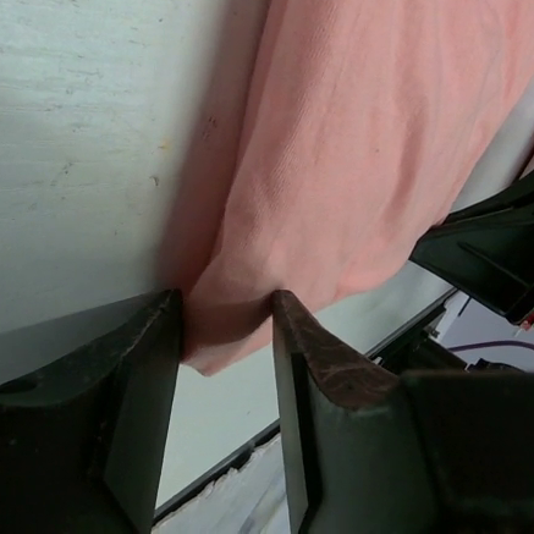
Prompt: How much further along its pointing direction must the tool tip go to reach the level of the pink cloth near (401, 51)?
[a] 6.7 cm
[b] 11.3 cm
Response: a

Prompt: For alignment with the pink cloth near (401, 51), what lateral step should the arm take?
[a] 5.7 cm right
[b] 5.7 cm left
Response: a

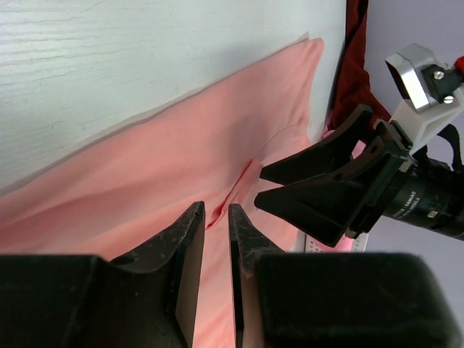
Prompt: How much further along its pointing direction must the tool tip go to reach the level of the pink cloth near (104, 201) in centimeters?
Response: 2.0 cm

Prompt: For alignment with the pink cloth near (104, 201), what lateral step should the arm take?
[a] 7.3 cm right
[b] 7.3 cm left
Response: b

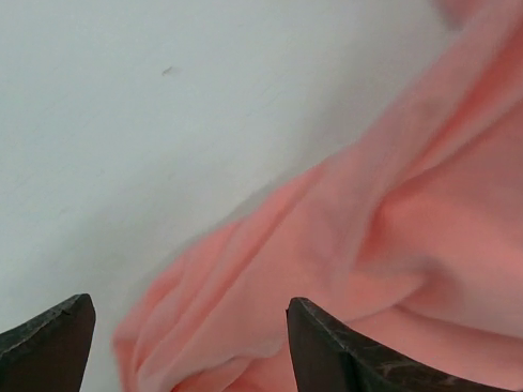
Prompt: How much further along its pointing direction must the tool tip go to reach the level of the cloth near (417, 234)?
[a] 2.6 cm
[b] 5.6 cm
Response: b

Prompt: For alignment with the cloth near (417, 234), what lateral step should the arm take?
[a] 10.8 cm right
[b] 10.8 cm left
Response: a

